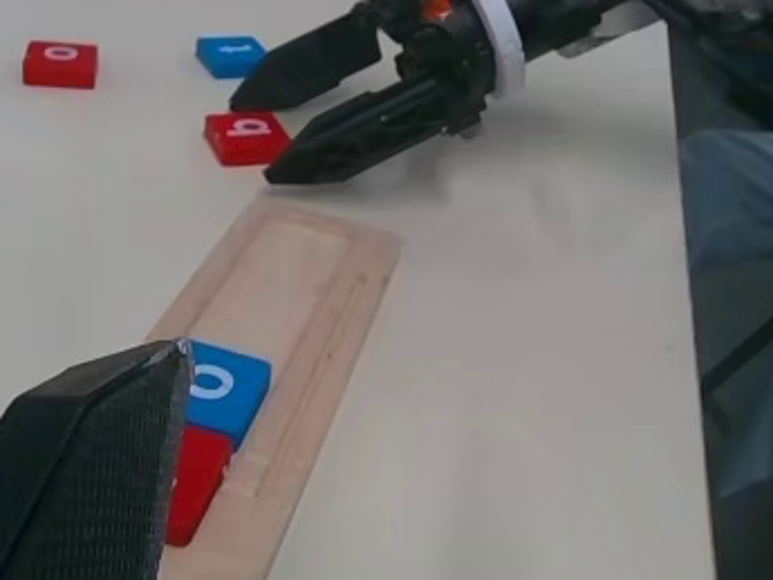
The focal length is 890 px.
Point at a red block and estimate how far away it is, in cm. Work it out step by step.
Pixel: (50, 63)
Opposite edges: (25, 62), (97, 67)
Apparent size = √((97 − 25)² + (67 − 62)²) = 72 px
Real size ≈ 2.7 cm
Depth = focal length × real size ÷ apparent size = 890 × 2.7 ÷ 72 = 33.4 cm
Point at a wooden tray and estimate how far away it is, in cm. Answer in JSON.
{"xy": [290, 287], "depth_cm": 27.1}
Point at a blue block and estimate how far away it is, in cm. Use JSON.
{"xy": [229, 381], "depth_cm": 22.2}
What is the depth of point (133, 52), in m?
0.391
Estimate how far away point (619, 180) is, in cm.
37.1
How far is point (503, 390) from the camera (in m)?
0.253
